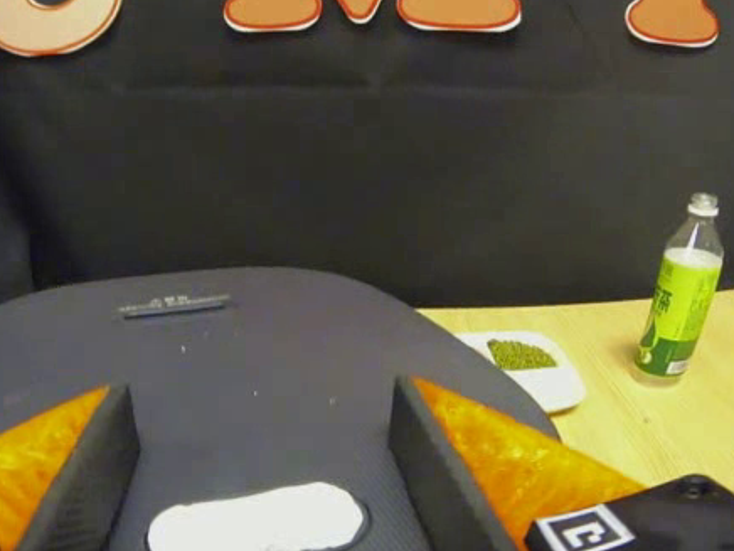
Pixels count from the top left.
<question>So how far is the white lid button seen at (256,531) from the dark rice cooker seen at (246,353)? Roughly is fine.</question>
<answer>Around 0.10 metres.</answer>
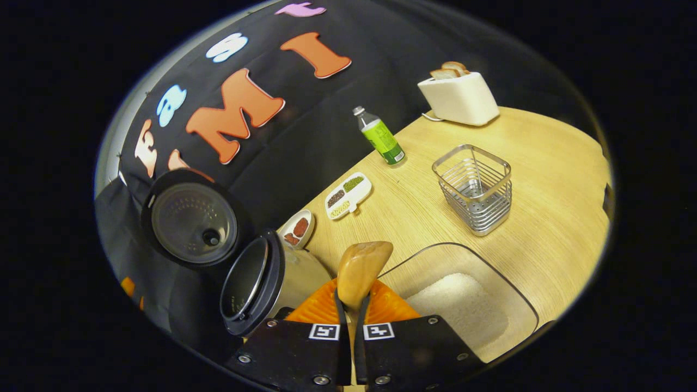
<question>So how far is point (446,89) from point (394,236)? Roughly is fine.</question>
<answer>Around 0.43 metres.</answer>
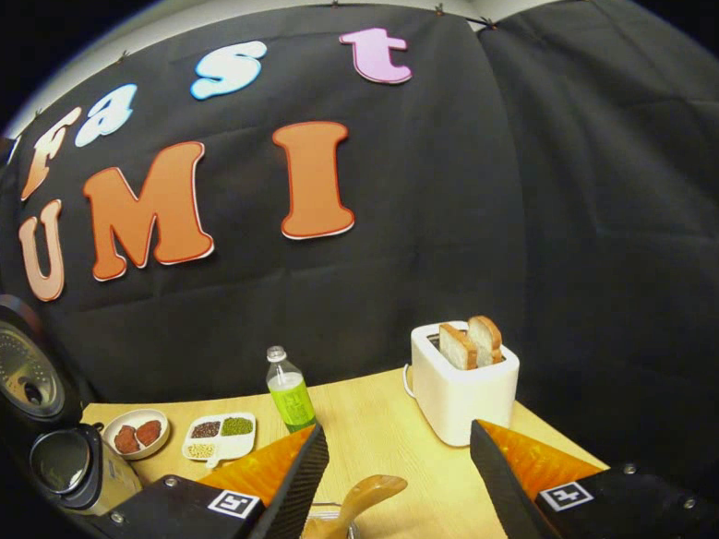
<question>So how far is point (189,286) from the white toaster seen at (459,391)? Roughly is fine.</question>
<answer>Around 0.61 metres.</answer>
